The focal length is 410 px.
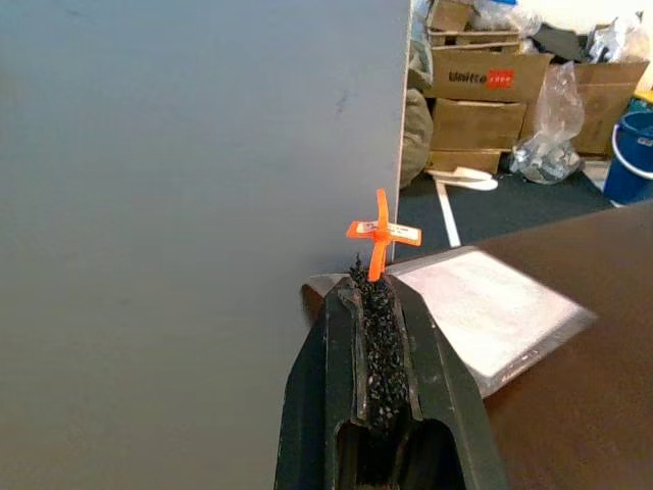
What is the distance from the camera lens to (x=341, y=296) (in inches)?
3.55

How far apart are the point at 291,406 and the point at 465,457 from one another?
28 mm

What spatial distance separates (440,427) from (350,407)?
1.4cm

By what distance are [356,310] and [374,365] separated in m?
0.013

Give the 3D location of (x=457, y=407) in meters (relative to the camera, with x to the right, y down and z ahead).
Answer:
(0.021, 0.027, 0.067)

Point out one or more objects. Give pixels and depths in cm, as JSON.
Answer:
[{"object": "small orange tag", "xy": [383, 234], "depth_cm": 11.3}]

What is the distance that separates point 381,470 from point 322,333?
0.025 metres

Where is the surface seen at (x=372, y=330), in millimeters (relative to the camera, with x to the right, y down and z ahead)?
(9, 17, 80)

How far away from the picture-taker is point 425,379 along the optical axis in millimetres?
71

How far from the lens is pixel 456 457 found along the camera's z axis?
0.201ft

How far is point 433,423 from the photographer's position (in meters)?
0.065

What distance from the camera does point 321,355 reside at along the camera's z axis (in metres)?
0.075

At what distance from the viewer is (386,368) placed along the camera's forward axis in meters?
0.074

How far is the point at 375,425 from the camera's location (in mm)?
66

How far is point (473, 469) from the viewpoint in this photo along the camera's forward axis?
0.060 meters
